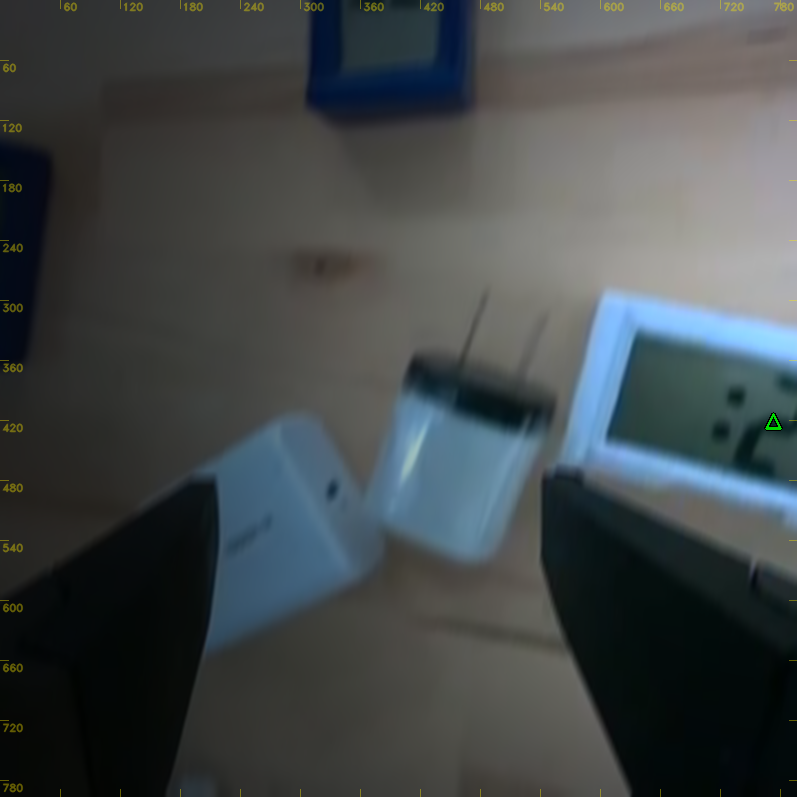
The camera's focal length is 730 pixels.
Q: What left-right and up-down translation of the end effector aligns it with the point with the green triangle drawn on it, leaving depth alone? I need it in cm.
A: right by 7.1 and up by 0.5
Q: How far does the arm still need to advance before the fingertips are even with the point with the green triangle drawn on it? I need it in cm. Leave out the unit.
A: 2.6
